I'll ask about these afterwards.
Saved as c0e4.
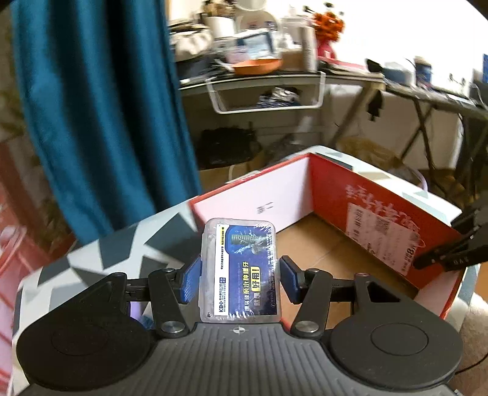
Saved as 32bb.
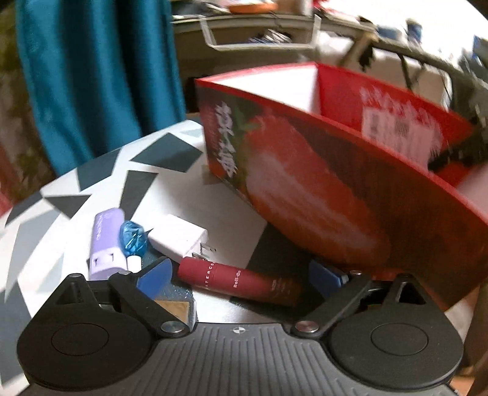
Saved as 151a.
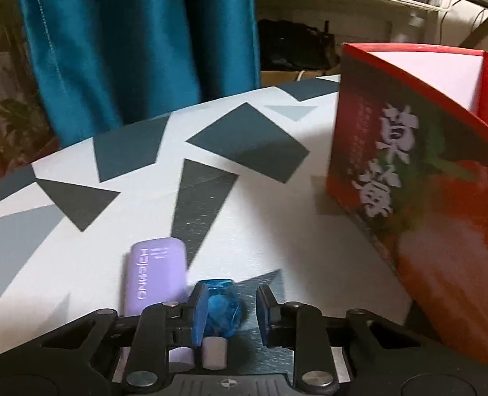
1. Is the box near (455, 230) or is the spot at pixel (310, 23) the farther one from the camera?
I think the spot at pixel (310, 23).
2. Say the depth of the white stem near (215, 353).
Roughly 129 millimeters.
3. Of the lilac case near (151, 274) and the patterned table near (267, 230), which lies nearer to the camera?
The lilac case is in front.
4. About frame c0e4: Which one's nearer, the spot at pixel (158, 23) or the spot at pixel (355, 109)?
I'd say the spot at pixel (158, 23).
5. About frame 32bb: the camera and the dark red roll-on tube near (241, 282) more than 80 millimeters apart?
yes
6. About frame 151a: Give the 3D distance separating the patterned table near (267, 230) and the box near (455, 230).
About 134 millimeters apart.
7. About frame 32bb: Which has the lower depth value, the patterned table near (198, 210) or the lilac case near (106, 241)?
The lilac case is in front.
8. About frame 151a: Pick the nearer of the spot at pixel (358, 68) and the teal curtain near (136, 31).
The spot at pixel (358, 68) is nearer.
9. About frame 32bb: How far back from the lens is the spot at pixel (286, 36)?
That's 606 millimeters.
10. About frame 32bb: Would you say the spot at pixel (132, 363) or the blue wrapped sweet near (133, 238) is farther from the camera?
The farther one is the blue wrapped sweet near (133, 238).
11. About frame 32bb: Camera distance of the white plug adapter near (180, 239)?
It's 196 millimeters away.
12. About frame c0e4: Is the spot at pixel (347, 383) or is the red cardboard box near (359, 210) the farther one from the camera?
The red cardboard box near (359, 210) is further away.
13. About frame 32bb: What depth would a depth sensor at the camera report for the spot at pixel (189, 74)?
I'd estimate 1098 millimeters.
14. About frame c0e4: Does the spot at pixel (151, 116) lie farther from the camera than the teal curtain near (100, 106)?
yes
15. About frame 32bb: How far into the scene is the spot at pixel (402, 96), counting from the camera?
222 millimeters.
